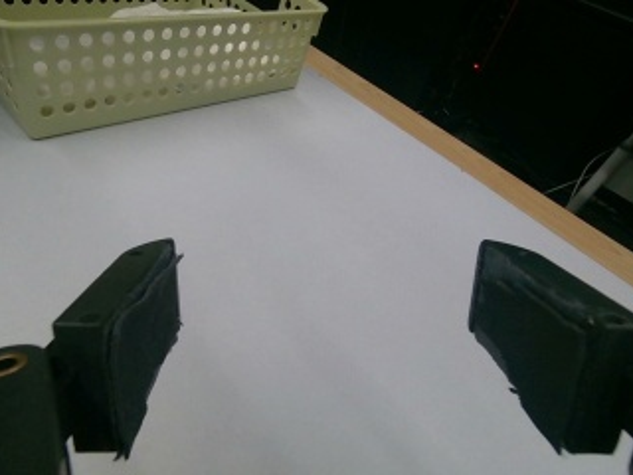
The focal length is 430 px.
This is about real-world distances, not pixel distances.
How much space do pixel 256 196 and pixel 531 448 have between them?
0.726ft

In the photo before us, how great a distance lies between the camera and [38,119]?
0.921ft

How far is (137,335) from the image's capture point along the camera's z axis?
7.1 centimetres

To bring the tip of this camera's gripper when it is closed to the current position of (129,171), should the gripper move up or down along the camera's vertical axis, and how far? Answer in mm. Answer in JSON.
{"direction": "up", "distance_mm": 53}

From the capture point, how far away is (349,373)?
8.93 inches

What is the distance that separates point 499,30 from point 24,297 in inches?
76.47

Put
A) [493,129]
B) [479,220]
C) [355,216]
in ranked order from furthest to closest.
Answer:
[493,129] → [479,220] → [355,216]

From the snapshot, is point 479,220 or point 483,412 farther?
point 479,220

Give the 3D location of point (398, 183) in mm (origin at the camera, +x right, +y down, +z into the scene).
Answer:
(70, -47, 377)

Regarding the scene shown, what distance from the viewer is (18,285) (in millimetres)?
208

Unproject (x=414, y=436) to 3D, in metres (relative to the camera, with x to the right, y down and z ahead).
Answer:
(0.047, 0.097, 0.212)

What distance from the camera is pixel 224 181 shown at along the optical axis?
314 mm

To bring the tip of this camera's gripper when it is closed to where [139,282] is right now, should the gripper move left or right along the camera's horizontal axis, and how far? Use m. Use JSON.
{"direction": "left", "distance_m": 0.033}

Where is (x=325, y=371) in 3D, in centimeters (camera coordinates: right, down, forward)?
(0.4, 6.9, 22.4)

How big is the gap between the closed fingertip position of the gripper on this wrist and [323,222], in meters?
0.20

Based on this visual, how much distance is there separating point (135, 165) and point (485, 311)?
0.27 metres

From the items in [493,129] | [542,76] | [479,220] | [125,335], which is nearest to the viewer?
[125,335]

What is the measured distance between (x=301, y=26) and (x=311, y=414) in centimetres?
34.2

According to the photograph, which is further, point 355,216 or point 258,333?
point 355,216

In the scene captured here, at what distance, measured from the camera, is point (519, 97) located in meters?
1.72

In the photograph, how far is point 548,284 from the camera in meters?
0.08

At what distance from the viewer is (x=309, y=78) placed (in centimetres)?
48.6

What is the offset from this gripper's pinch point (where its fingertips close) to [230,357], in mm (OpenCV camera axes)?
(-45, 54, 101)

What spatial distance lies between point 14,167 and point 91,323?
0.27m

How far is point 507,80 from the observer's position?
5.729 feet

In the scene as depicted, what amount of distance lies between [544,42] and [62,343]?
6.284 ft

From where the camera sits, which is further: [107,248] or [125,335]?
[107,248]
